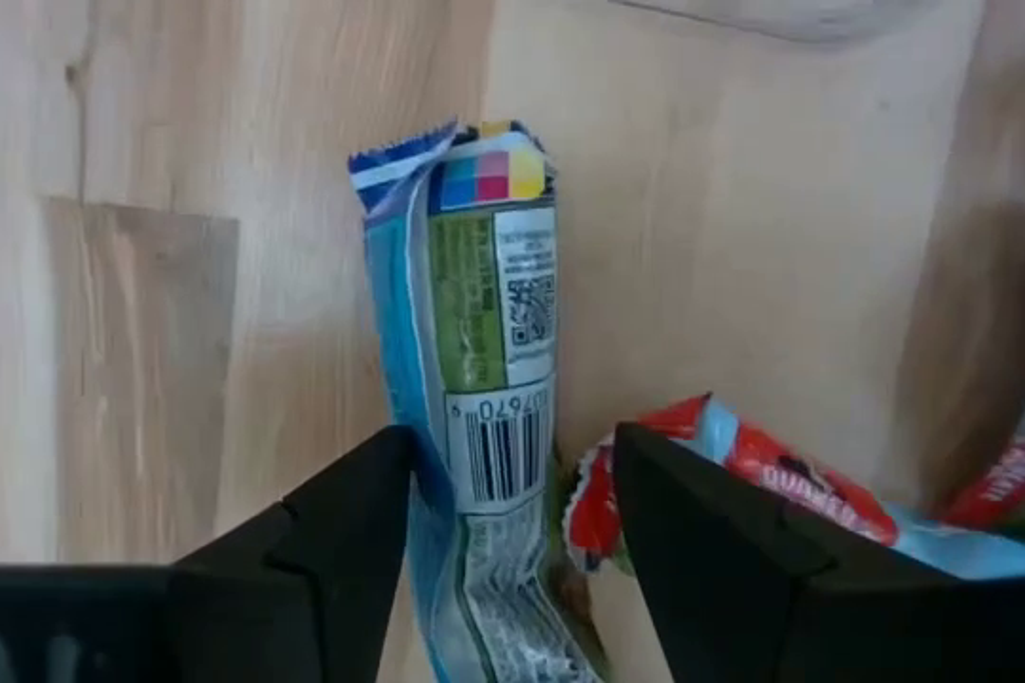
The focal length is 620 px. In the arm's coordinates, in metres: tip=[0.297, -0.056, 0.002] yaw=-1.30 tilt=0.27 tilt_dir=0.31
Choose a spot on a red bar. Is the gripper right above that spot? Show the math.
Red bar: at (813, 488)
Spot straight below the gripper: (517, 454)
Offset right in the image ~ 0.050 m
Offset up in the image ~ -0.006 m
Image right, in the arm's axes = (cos(yaw), sin(yaw)) = (cos(-1.30), sin(-1.30)) = (0.267, -0.964)
Image up, in the arm's axes = (-sin(yaw), cos(yaw)) = (0.964, 0.267)
Move = offset right * image right + offset up * image up = 0.050 * (0.267, -0.964) + (-0.006) * (0.964, 0.267) = (0.008, -0.050) m
New position = tip + move = (0.297, -0.056) + (0.008, -0.050) = (0.305, -0.106) m
Distance to move = sqrt(0.008**2 + (-0.050)**2) = 0.051 m
Lined up (within 0.02 m)? 0.051 >= 0.02, so no
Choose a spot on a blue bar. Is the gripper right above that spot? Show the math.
Blue bar: at (484, 380)
Spot straight below the gripper: (517, 454)
Offset right in the image ~ -0.006 m
Offset up in the image ~ 0.014 m
Image right, in the arm's axes = (cos(yaw), sin(yaw)) = (cos(-1.30), sin(-1.30)) = (0.267, -0.964)
Image up, in the arm's axes = (-sin(yaw), cos(yaw)) = (0.964, 0.267)
Move = offset right * image right + offset up * image up = -0.006 * (0.267, -0.964) + 0.014 * (0.964, 0.267) = (0.012, 0.010) m
New position = tip + move = (0.297, -0.056) + (0.012, 0.010) = (0.309, -0.046) m
Distance to move = sqrt(0.012**2 + 0.010**2) = 0.016 m
Lined up (within 0.02 m)? 0.016 < 0.02, so yes
